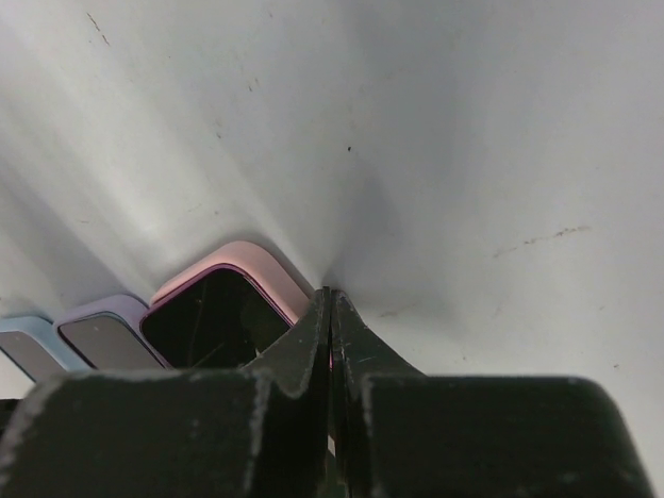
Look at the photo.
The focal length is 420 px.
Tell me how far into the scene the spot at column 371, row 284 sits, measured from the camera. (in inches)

~5.6 inches

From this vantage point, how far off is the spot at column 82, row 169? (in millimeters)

~164 millimeters

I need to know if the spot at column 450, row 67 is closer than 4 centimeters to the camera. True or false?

false

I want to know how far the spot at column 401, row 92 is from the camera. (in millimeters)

~102 millimeters

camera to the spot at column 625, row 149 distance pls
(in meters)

~0.091 meters

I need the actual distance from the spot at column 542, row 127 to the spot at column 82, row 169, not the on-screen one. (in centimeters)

~16.3 centimeters

